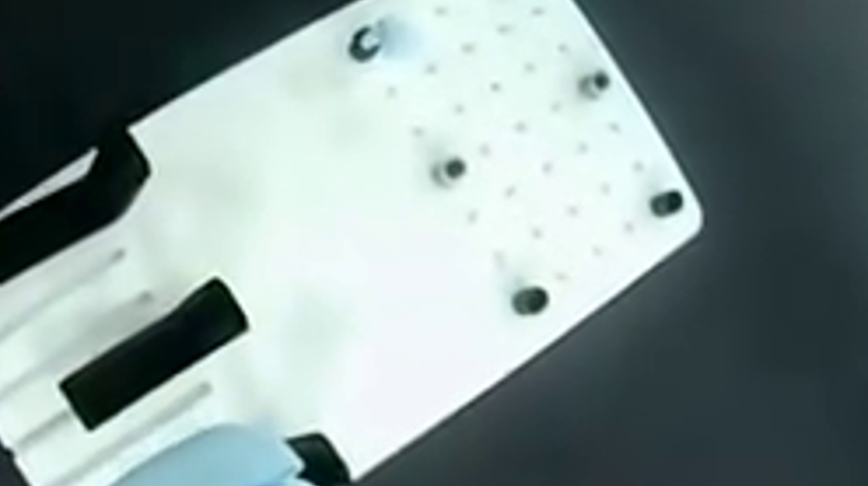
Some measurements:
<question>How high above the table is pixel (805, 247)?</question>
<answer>0.0 centimeters</answer>
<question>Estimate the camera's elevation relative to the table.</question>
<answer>28.1 centimeters</answer>
